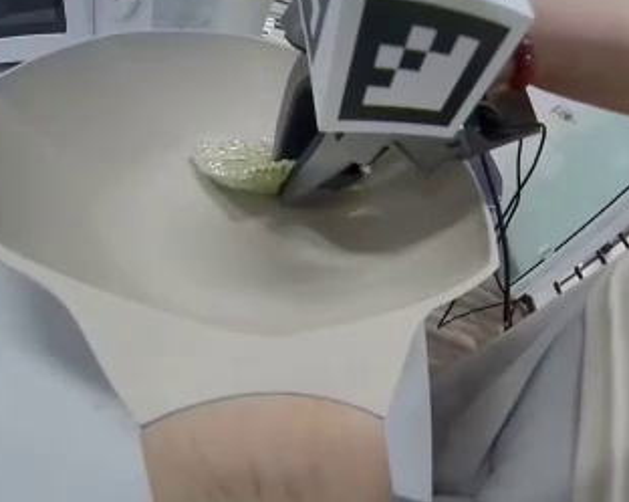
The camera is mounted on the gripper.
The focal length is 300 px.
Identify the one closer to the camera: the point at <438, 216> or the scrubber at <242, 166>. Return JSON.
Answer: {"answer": "point at <438, 216>"}
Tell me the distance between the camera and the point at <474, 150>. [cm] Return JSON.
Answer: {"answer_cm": 19}
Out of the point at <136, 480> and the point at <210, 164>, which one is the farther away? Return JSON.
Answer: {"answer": "point at <210, 164>"}
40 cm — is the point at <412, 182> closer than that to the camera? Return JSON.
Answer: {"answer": true}
